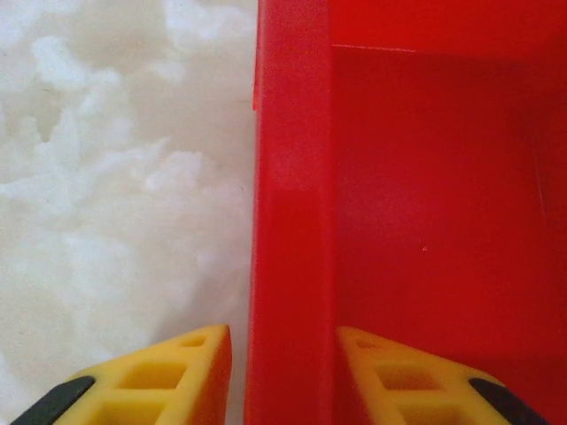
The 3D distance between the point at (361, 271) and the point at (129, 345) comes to 0.080 meters.
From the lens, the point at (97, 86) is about 0.127 meters away.
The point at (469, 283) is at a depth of 0.121 meters.
